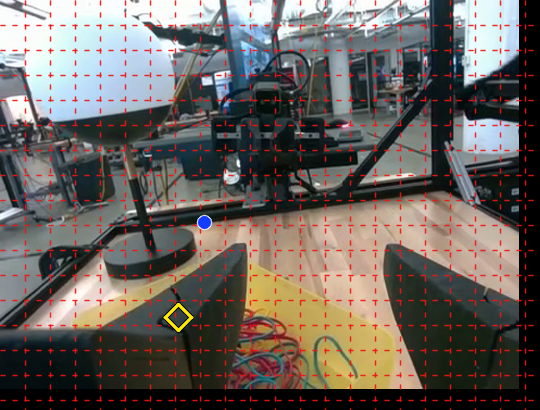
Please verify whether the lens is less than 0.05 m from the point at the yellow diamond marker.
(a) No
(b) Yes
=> a
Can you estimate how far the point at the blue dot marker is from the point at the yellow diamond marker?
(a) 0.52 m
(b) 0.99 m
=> a
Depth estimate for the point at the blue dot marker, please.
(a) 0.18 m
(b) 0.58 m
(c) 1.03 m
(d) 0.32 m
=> b
